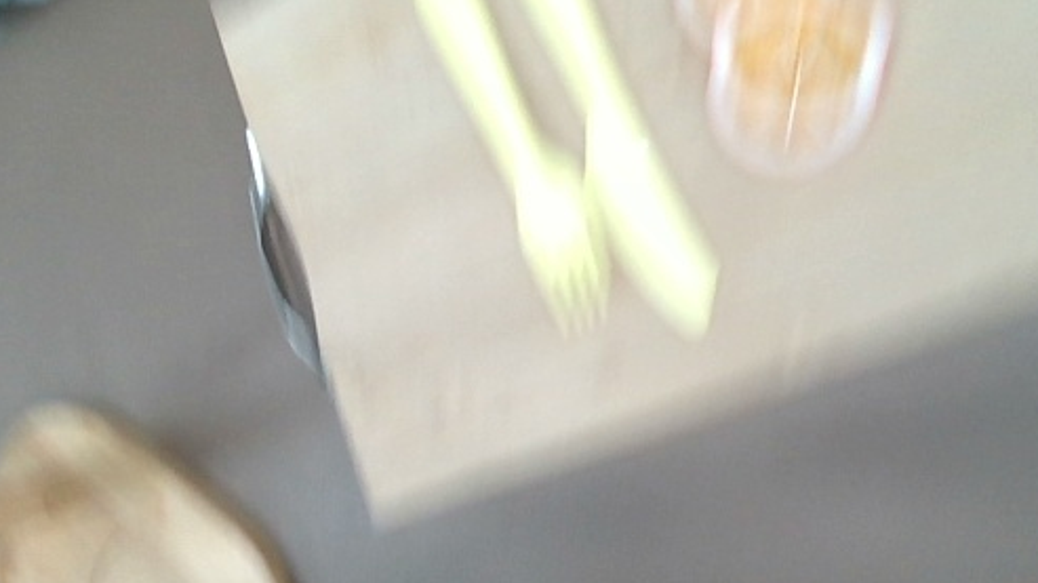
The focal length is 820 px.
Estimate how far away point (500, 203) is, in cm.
31.5
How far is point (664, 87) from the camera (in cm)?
29.1
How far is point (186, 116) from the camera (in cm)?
38.3
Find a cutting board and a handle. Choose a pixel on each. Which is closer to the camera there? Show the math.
Cutting board: pixel (1024, 173), depth ≈ 25.5 cm
Handle: pixel (449, 1), depth ≈ 31.8 cm
Comparison: 25.5 < 31.8
Answer: cutting board
